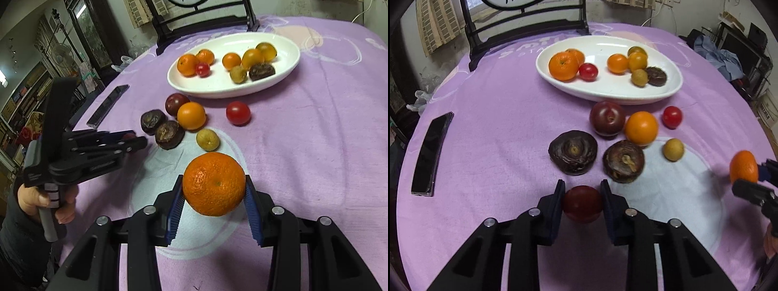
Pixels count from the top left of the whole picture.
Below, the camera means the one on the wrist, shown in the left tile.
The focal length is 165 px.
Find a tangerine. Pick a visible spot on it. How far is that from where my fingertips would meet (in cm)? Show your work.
Where the fingertips would meet: at (216, 183), depth ≈ 12.9 cm
Tangerine: at (214, 183), depth ≈ 9.6 cm
Forward = object depth − fingertip depth = 9.6 − 12.9 = -3.3 cm
Right of the fingertips ≈ -0.1 cm
Down from the fingertips ≈ -0.9 cm
Total distance = √(forward² + right² + down²) = √((-3.3)² + (-0.1)² + (-0.9)²) = 3.4 cm
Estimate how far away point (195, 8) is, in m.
0.417
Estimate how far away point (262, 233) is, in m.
0.063
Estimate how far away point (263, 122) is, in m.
0.204
